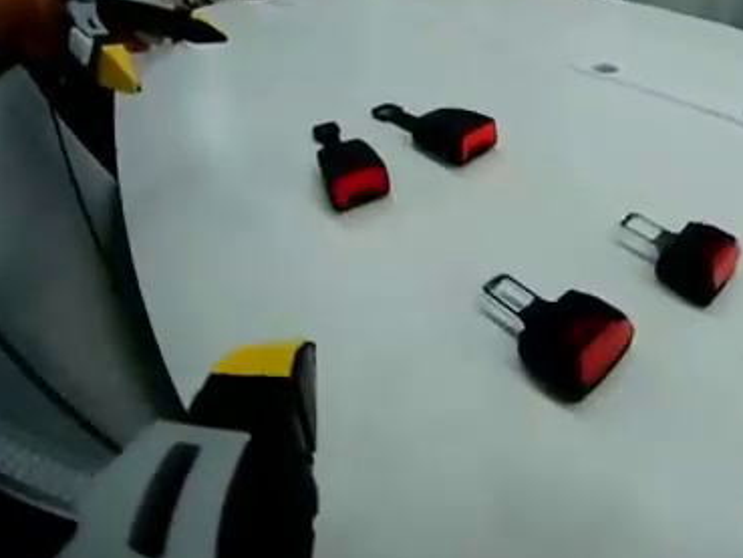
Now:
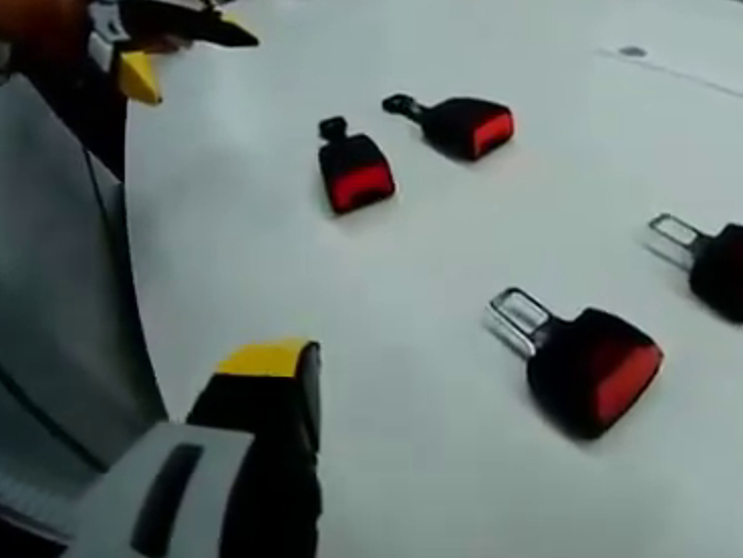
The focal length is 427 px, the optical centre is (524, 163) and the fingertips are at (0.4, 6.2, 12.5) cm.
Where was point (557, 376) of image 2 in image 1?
[543, 348]
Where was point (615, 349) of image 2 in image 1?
[593, 324]
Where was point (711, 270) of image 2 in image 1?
[675, 262]
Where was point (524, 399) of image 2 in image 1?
[515, 369]
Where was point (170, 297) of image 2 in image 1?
[174, 283]
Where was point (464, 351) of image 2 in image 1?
[458, 331]
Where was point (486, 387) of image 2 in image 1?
[478, 361]
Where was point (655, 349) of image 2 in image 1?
[627, 324]
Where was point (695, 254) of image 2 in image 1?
[660, 248]
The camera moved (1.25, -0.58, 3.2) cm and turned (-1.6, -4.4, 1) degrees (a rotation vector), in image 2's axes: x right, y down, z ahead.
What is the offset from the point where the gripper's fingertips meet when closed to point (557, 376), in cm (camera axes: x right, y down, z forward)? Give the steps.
Same point in image 1: (543, 348)
Lens distortion: too large to triangulate
Depth by eye ≈ 16.0 cm
Right of the camera ≈ 1.3 cm
Down from the camera ≈ 8.8 cm
Offset = (right, down, depth) - fingertips = (1.3, 8.8, 16.0) - (0.4, 6.2, 12.5) = (0.9, 2.6, 3.5) cm
Would closing now pinch that exact spot? no
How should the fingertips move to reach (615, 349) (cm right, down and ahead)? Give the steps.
Same point in image 1: (593, 324)
Lens distortion: too large to triangulate
Depth by eye ≈ 16.3 cm
Right of the camera ≈ 3.8 cm
Down from the camera ≈ 7.8 cm
Offset = (right, down, depth) - fingertips = (3.8, 7.8, 16.3) - (0.4, 6.2, 12.5) = (3.4, 1.6, 3.8) cm
Would closing now pinch that exact spot? no
